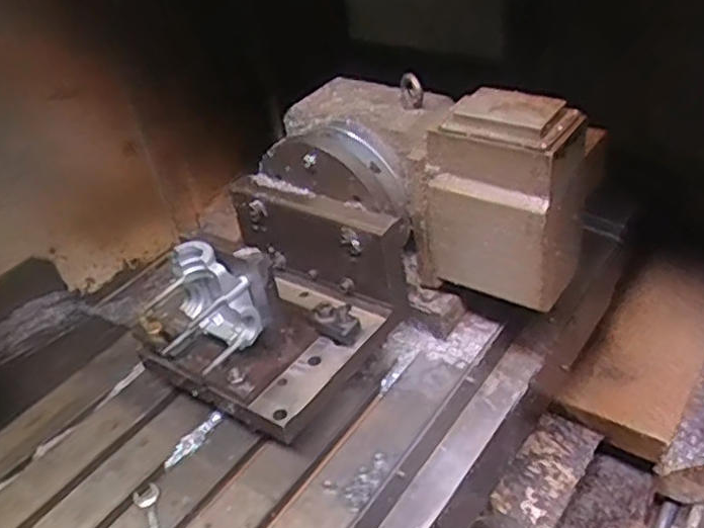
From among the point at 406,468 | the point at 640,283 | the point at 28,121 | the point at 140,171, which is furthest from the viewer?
the point at 140,171

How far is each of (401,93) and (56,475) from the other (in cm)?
80.0

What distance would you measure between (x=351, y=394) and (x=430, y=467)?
17.0 centimetres

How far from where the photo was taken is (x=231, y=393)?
98.9 cm

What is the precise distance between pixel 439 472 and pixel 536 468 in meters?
0.67

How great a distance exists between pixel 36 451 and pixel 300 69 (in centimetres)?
123.1

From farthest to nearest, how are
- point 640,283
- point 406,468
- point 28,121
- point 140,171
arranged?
point 140,171 > point 28,121 > point 640,283 > point 406,468

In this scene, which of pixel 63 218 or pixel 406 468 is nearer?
pixel 406 468

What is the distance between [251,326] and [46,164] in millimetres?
1335

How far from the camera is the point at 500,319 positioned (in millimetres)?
1266

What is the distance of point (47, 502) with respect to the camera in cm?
104.9

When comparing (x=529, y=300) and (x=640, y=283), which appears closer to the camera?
(x=529, y=300)

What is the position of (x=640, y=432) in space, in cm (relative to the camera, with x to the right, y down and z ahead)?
(69.1, 40.3, 164.1)

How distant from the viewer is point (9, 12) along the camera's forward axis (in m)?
1.78

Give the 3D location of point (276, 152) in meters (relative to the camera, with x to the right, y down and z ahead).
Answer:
(-0.118, -0.176, 1.119)

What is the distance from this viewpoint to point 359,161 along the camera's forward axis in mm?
1055

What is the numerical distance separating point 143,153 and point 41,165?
0.36 meters

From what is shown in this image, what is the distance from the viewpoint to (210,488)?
3.326ft

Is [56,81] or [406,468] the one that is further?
[56,81]

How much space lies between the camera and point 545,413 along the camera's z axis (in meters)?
1.77

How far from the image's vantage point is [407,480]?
1.02m

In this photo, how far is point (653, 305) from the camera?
1.72m

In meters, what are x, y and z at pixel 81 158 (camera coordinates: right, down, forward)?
(-0.793, -0.310, 2.106)
